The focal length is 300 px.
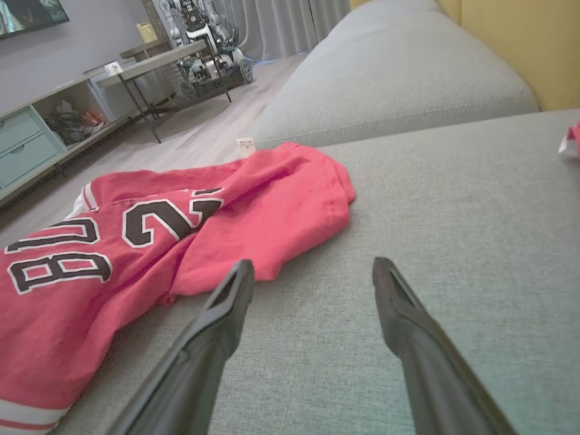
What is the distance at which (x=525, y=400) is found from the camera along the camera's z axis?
120mm

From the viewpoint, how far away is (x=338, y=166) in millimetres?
293

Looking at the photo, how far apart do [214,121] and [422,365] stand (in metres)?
2.166

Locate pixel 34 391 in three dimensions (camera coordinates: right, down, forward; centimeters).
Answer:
(-15.2, 10.4, 18.0)

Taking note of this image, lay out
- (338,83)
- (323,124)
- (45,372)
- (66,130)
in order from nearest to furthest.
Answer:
(45,372)
(323,124)
(338,83)
(66,130)

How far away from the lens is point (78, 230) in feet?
0.754

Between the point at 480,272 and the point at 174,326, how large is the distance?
0.203 metres

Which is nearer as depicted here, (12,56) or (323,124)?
(323,124)

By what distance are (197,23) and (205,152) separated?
148.9cm

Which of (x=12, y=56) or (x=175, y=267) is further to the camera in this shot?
(x=12, y=56)

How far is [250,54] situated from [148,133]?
5.824 ft

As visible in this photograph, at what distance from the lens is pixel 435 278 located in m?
0.176

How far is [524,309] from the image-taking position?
146 millimetres

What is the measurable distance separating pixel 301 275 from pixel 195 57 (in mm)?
2965

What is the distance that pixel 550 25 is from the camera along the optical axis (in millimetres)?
411

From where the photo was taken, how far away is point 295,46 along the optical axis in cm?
324.8

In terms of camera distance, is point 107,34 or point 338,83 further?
point 107,34

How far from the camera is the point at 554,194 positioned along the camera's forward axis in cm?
19.5

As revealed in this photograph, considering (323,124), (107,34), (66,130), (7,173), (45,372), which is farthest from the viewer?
(107,34)

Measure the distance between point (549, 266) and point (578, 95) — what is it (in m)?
0.399

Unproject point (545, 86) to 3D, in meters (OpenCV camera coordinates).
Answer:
(0.403, -0.208, 0.442)

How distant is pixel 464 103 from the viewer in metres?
0.465

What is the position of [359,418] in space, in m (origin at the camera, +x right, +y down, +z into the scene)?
(0.032, 0.094, 0.138)
